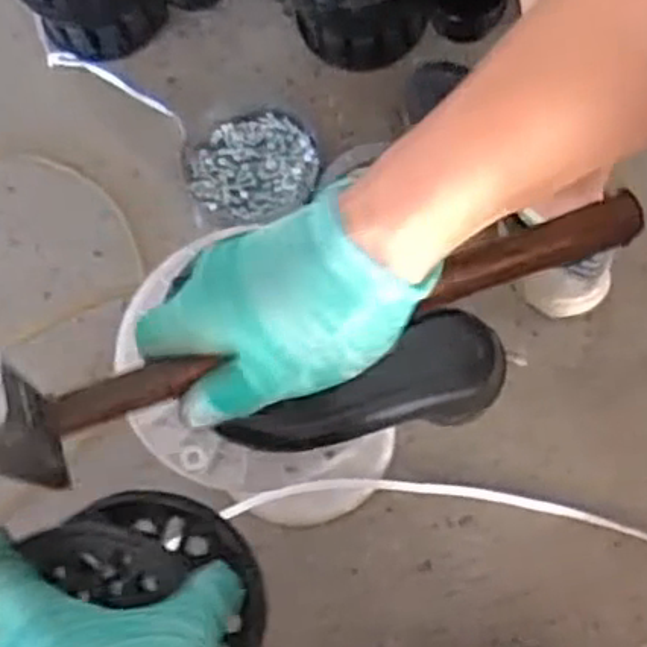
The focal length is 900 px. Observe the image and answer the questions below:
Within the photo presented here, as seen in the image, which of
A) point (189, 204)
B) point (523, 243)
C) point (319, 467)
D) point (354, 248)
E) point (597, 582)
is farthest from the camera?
point (189, 204)

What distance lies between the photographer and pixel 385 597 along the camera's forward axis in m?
0.771

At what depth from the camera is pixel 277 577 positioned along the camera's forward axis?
2.580 ft

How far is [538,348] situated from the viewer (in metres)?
0.824

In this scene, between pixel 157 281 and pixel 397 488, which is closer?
pixel 157 281

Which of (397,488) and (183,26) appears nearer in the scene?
(397,488)

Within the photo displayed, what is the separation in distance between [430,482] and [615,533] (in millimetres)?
170

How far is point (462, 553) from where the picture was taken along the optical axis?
2.538 ft

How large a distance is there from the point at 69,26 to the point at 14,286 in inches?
10.56

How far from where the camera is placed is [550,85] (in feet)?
1.141

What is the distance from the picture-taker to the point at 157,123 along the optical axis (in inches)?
38.29

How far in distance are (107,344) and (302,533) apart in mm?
259

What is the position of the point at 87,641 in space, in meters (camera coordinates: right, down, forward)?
(-0.101, 0.138, 0.386)

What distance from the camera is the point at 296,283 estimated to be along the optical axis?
14.79 inches

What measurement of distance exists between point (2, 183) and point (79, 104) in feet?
0.377

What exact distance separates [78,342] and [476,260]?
0.531m

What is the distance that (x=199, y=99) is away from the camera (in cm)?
96.5

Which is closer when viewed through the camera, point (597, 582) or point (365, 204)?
point (365, 204)

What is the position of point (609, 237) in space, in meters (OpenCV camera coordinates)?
(0.138, -0.041, 0.430)

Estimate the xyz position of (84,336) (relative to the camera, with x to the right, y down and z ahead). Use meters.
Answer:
(-0.220, 0.016, 0.868)

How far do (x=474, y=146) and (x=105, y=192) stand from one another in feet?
2.155

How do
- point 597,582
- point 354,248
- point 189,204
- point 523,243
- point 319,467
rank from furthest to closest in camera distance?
point 189,204, point 597,582, point 319,467, point 523,243, point 354,248

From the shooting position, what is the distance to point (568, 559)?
756 millimetres
